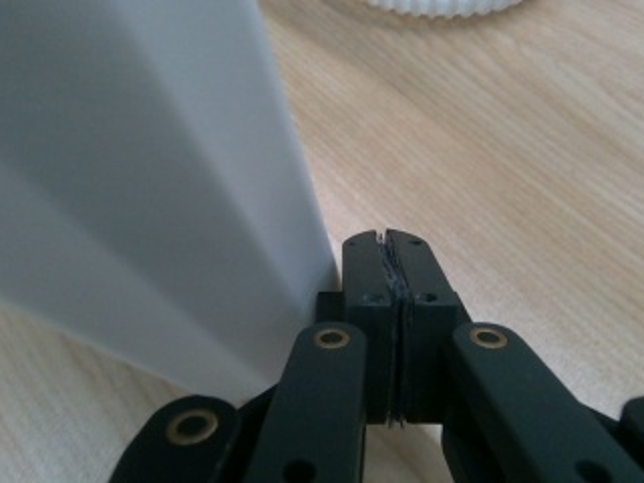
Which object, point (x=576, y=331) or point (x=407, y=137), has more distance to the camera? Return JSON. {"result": "point (x=407, y=137)"}
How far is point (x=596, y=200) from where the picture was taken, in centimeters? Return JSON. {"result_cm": 12}
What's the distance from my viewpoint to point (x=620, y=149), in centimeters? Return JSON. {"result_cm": 13}
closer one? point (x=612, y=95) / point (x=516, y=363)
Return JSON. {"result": "point (x=516, y=363)"}
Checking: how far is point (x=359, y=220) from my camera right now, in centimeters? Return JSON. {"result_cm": 13}
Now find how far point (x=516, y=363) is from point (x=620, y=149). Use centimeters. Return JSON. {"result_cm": 10}
